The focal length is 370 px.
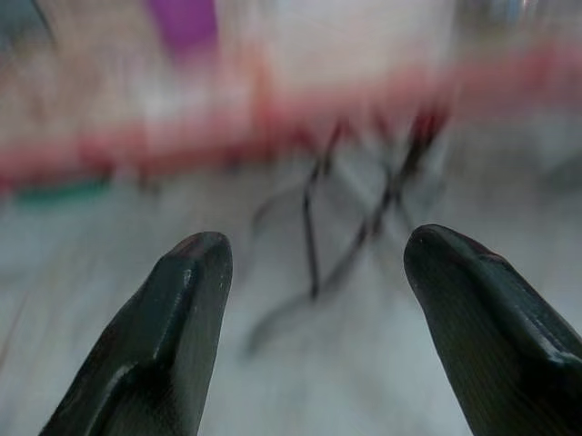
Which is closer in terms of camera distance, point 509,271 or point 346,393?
point 509,271

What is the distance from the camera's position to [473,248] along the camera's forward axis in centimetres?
8.0

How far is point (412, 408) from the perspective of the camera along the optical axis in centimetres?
80.8

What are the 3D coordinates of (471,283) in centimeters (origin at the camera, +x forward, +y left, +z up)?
(7.1, -3.4, -1.2)

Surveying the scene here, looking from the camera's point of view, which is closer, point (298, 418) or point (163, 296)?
point (163, 296)

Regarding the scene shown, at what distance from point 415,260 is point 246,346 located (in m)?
0.906

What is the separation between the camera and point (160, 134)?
281mm

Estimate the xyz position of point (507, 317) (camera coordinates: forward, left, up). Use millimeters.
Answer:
(61, -35, -16)

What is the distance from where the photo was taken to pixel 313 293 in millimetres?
1018

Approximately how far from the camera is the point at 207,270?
0.077 metres

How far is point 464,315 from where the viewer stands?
0.235 feet

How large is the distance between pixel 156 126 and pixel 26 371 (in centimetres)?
102.5

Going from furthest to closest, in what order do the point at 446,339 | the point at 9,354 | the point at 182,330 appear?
the point at 9,354
the point at 446,339
the point at 182,330

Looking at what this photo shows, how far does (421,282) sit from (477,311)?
0.095ft

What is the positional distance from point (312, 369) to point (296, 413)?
10.2 centimetres

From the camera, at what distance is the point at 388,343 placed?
2.925 ft

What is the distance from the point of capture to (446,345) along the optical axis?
0.082 meters

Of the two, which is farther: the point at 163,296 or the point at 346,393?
the point at 346,393

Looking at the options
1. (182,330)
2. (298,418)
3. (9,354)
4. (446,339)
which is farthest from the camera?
(9,354)

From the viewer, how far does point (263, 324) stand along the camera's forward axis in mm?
974

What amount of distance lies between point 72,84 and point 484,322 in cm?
45.1

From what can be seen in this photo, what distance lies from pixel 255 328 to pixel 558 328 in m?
0.959

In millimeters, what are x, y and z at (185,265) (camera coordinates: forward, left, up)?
(72, 21, -9)
